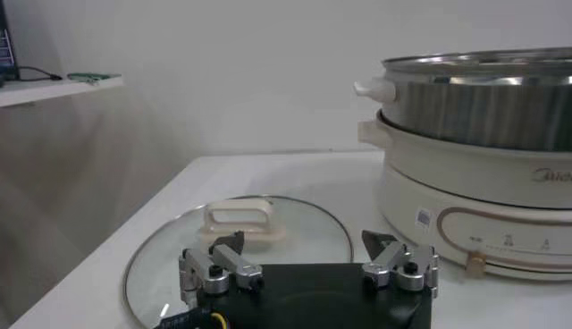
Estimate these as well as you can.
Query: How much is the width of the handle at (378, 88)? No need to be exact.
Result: Approximately 5 cm
